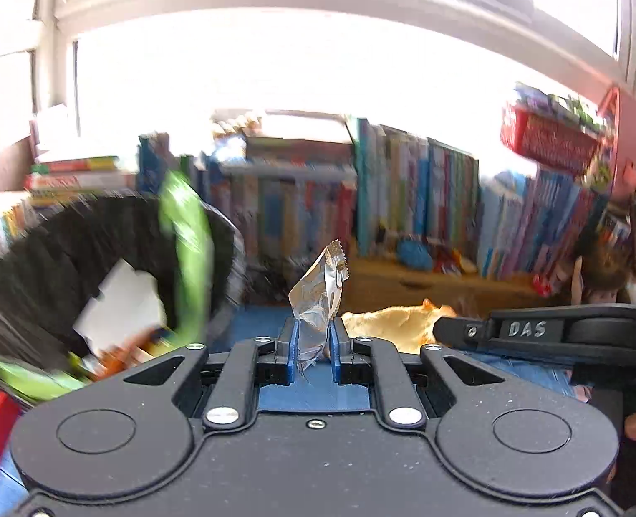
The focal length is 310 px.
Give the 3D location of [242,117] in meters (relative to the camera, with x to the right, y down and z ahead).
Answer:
(-0.154, -0.288, 0.578)

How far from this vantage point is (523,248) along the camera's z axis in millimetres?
518

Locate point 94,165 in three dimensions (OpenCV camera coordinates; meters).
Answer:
(-0.371, -0.152, 0.402)

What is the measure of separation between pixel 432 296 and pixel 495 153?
29.2 cm

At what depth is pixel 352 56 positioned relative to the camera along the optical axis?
579 millimetres

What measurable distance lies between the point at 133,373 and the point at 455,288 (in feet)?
1.812

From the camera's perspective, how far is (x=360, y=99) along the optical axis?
2.083ft

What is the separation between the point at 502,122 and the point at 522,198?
0.193m

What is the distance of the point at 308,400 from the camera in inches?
15.83

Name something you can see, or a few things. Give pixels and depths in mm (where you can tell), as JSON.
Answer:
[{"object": "black bin", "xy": [68, 254], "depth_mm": 296}, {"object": "green bag", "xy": [184, 236], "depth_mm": 197}, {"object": "crinkled clear wrapper", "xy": [320, 295]}]

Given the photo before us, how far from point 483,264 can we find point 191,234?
1.722 ft

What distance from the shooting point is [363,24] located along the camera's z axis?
1.572 feet

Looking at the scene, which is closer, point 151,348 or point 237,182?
point 151,348

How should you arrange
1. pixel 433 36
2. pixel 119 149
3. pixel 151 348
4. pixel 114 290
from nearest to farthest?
pixel 151 348
pixel 114 290
pixel 119 149
pixel 433 36

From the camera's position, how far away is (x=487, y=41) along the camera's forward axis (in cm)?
44.0

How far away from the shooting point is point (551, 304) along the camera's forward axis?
1.719 ft

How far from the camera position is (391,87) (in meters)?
0.614

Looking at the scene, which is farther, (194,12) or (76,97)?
(76,97)
